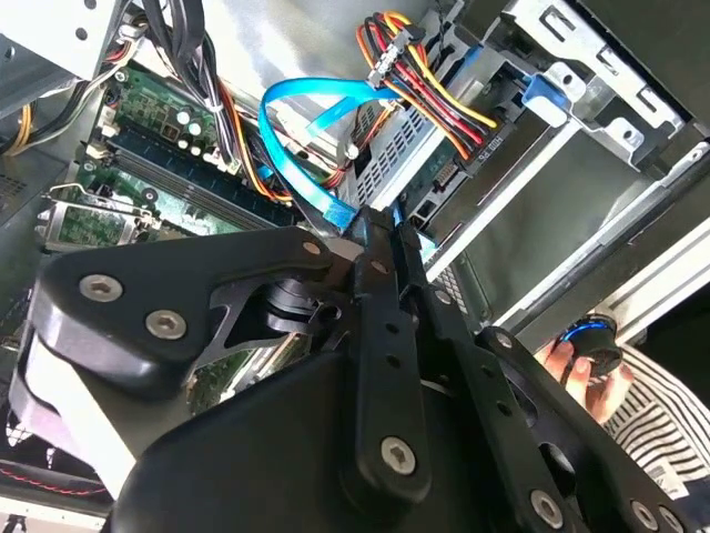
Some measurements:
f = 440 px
Prompt: The spot at pixel column 73, row 509 or the spot at pixel column 622, row 272, farther from camera?
Response: The spot at pixel column 73, row 509.

Prompt: Q: distance between the spot at pixel column 437, row 426 and the spot at pixel column 589, row 511 (cm)?
Response: About 3 centimetres.

Prompt: Order the spot at pixel column 437, row 426 and the spot at pixel column 430, row 154 by distance to the camera: which is closest?
Response: The spot at pixel column 437, row 426.

Prompt: So how far is the spot at pixel column 622, row 272 from the spot at pixel column 430, row 154 (cm)?
Response: About 10 centimetres.

Prompt: How far does the spot at pixel column 467, row 232 lie from the point of view of this shot (cm)?
Response: About 20 centimetres.

Prompt: Ranking the spot at pixel column 357, row 237 and the spot at pixel column 589, row 511 by distance from the camera, which comes out farther?
Response: The spot at pixel column 357, row 237.

Prompt: Estimate, in the real 3D scene, the distance from the spot at pixel column 357, row 237 to the spot at pixel column 467, row 232. (in cm)
Response: About 7 centimetres.

